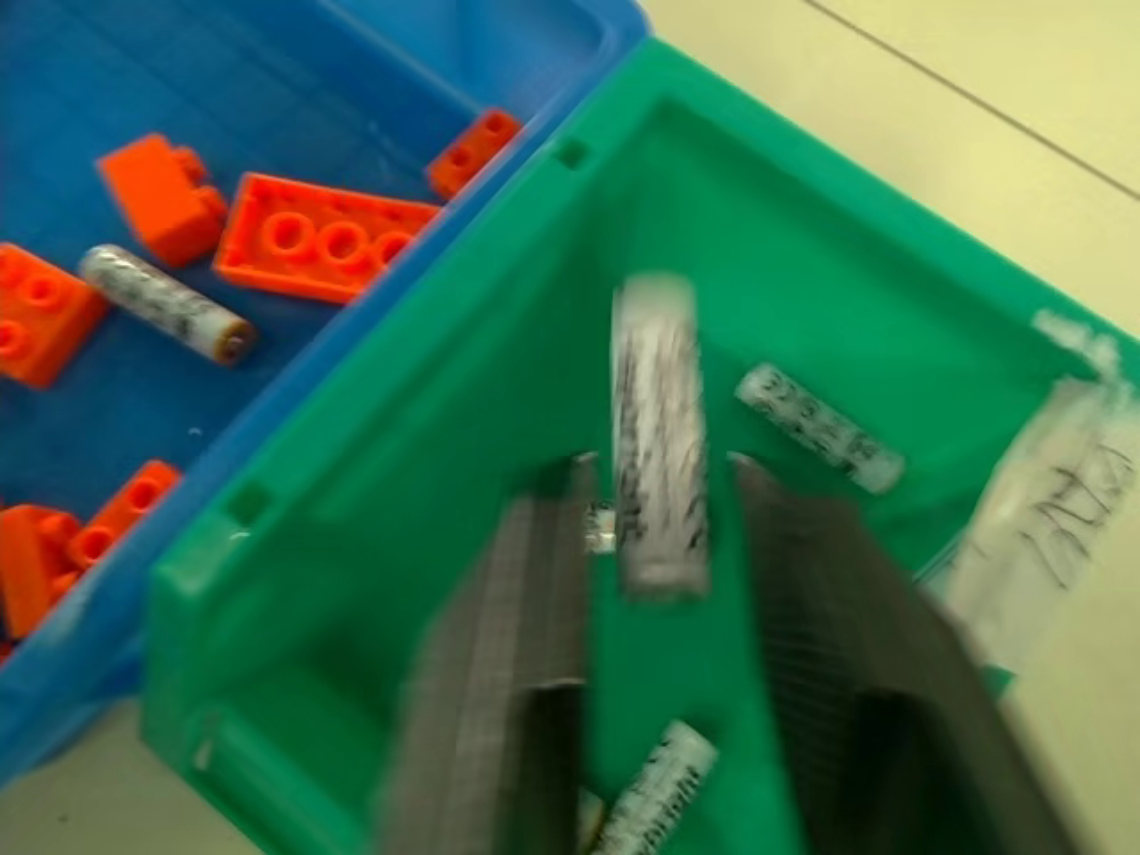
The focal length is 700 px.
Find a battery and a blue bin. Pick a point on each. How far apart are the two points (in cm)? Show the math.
Battery: pixel (136, 285), depth ≈ 17.9 cm
Blue bin: pixel (339, 93), depth ≈ 21.3 cm
Offset across the image ≈ 7.8 cm
Depth offset = 21.3 - 17.9 = 3.4 cm
Distance = sqrt(offset across the image^2 + depth offset^2) = sqrt(7.8^2 + 3.4^2) = 8.5 cm
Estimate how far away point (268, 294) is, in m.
0.192
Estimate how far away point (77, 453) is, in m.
0.175
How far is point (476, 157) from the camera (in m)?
0.196
